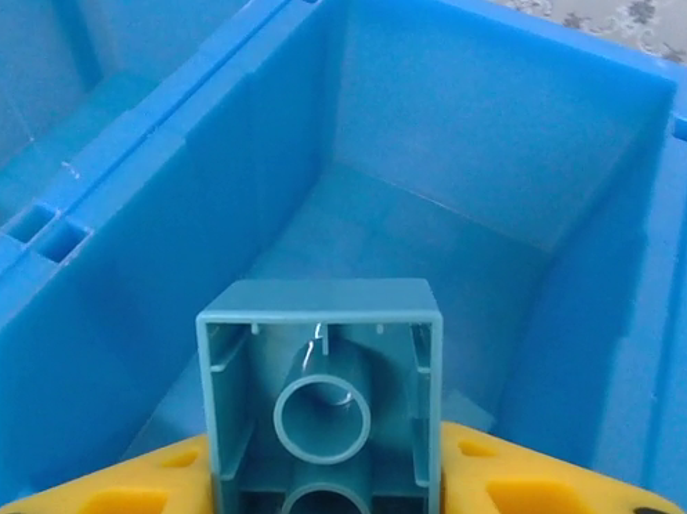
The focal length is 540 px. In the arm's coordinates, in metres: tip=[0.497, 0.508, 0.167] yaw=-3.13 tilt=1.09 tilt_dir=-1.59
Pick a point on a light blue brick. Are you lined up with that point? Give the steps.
Light blue brick: pixel (320, 401)
Going straight down, the gripper lands at: (327, 453)
Error right in the picture ≈ -0.002 m
Error up in the picture ≈ 0.002 m
Picture right, in the arm's axes = (cos(yaw), sin(yaw)) = (cos(-3.13), sin(-3.13)) = (-1.000, -0.012)
Picture up, in the arm's axes = (-sin(yaw), cos(yaw)) = (0.012, -1.000)
Move = error right * picture right + error up * picture up = -0.002 * (-1.000, -0.012) + 0.002 * (0.012, -1.000) = (0.002, -0.002) m
New position = tip + move = (0.497, 0.508) + (0.002, -0.002) = (0.499, 0.506) m
Distance to move = sqrt(0.002^2 + (-0.002)^2) = 0.003 m
Lined up (within 0.02 m)? 0.003 < 0.02, so yes
